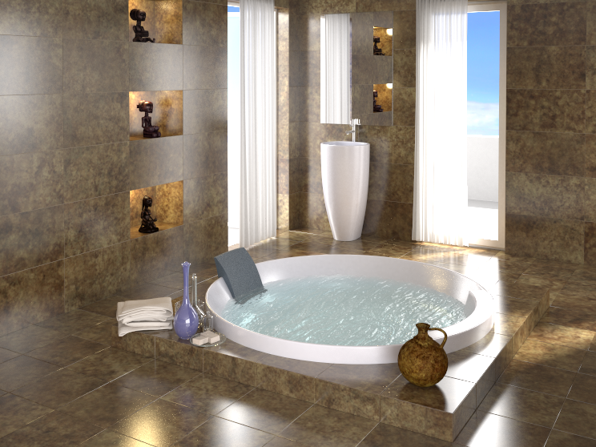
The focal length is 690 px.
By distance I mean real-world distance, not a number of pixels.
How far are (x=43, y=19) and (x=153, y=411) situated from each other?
2.42 m

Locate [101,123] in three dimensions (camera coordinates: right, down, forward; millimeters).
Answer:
(-1348, -679, 4702)

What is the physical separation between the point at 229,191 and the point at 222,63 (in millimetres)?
1741

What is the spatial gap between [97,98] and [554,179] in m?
3.71

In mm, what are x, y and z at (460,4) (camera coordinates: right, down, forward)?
(1434, -1912, 5864)

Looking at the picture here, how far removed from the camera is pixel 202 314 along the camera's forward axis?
405cm

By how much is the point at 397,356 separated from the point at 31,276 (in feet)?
7.56

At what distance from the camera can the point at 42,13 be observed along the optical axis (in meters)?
4.14

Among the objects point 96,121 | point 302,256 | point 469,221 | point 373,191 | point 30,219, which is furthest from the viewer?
point 469,221

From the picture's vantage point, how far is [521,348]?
13.5 feet

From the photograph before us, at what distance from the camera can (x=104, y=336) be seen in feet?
14.1

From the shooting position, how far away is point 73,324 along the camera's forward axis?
448 centimetres

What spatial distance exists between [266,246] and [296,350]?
2.79 m

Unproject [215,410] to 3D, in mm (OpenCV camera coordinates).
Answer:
(-379, 843, 3414)

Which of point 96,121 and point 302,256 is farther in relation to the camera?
point 302,256

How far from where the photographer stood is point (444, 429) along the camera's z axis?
124 inches

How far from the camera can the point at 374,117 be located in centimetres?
650

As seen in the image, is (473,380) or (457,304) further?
(457,304)

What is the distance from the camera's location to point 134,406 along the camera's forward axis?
345 cm

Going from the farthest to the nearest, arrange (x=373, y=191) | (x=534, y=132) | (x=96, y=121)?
(x=373, y=191) → (x=534, y=132) → (x=96, y=121)

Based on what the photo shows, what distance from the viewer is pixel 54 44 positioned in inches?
168

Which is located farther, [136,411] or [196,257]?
[196,257]

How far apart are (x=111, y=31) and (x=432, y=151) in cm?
304
